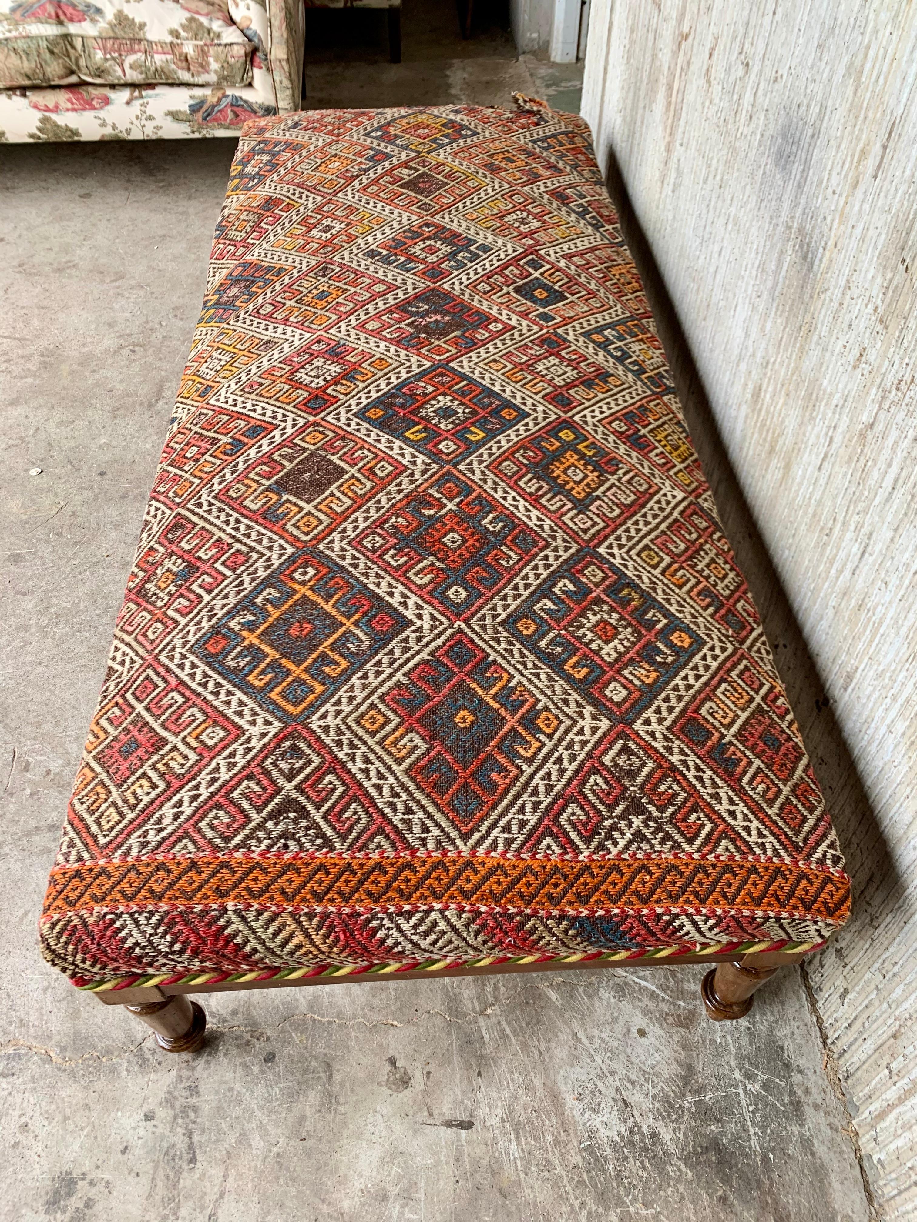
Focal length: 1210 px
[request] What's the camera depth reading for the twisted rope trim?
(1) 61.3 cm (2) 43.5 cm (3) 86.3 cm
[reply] 3
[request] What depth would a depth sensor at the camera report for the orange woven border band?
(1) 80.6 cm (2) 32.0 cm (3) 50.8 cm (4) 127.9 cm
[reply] 1
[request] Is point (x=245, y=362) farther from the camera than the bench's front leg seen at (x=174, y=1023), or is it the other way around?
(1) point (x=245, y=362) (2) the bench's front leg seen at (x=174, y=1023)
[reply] 1
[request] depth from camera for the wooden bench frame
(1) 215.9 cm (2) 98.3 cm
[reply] 2
